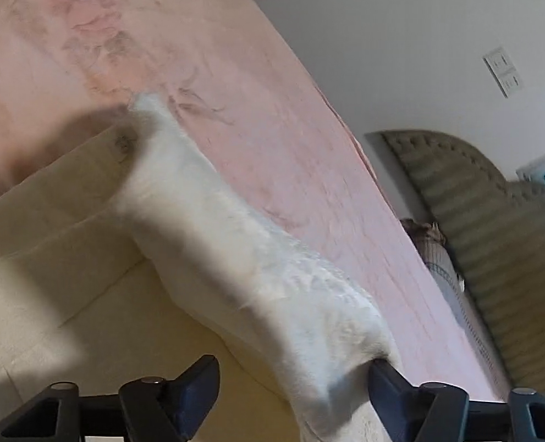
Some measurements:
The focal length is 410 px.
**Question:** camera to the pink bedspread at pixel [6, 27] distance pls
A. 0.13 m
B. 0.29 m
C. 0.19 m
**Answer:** C

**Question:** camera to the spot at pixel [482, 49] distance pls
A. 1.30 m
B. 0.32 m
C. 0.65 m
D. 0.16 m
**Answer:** A

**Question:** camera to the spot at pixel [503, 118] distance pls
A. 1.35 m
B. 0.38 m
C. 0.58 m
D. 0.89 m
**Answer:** A

